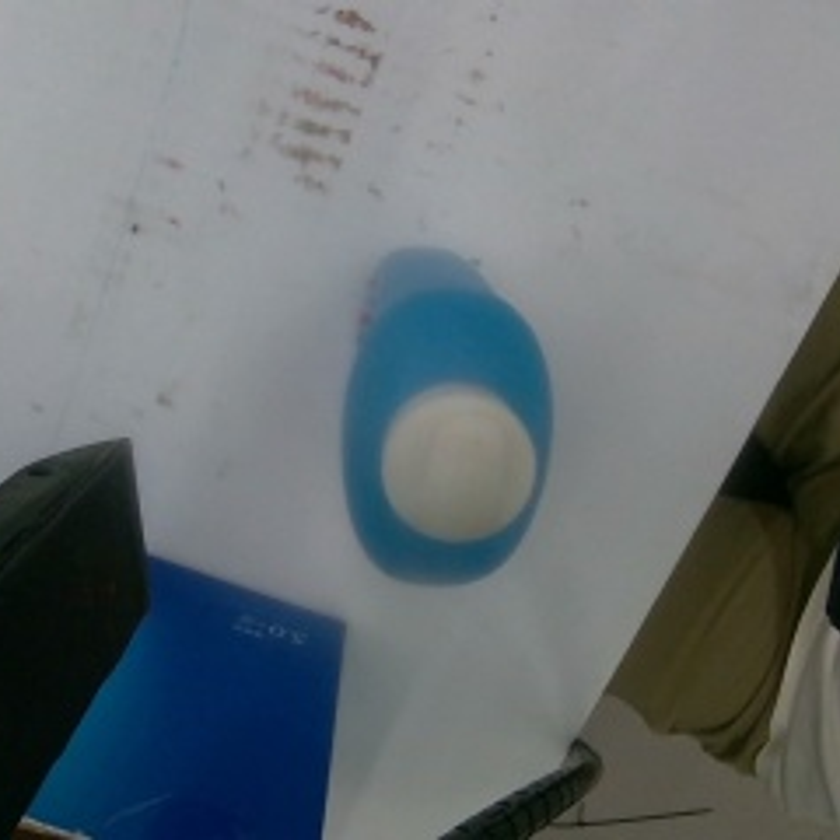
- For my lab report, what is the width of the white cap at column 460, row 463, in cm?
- 3.1 centimeters
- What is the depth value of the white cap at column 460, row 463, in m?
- 0.152 meters
